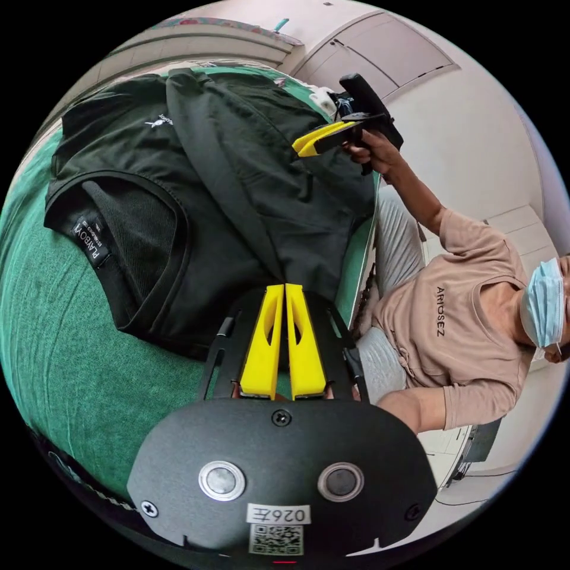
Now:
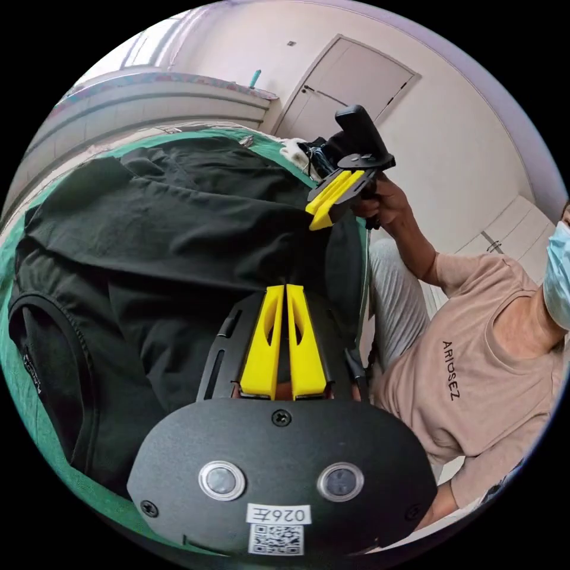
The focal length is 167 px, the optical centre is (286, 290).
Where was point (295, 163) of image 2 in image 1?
[323, 109]
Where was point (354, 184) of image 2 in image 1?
moved
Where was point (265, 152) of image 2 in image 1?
[297, 95]
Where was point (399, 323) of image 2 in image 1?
[392, 246]
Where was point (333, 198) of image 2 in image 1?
moved
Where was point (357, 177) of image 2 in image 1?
moved
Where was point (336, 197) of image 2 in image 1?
moved
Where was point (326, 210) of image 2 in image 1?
moved
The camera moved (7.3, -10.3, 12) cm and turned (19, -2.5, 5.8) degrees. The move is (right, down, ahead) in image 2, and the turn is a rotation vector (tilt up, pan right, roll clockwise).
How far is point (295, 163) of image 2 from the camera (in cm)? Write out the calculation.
Same point in image 1: (323, 109)
Lens distortion: too large to triangulate
Estimated depth: about 54.3 cm
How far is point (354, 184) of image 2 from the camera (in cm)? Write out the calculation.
Same point in image 1: it moved, so can't triangulate
Estimated depth: about 17.2 cm
